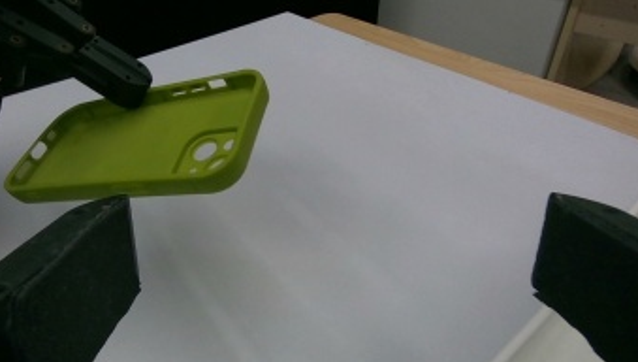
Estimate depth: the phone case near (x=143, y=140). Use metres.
0.220 metres
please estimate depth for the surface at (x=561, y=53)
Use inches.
54.7 inches
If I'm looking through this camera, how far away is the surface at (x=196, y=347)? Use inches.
9.1 inches
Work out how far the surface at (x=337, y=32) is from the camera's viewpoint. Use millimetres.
609 millimetres
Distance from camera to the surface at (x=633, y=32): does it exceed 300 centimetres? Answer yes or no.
No
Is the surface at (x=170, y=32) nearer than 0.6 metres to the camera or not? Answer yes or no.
No
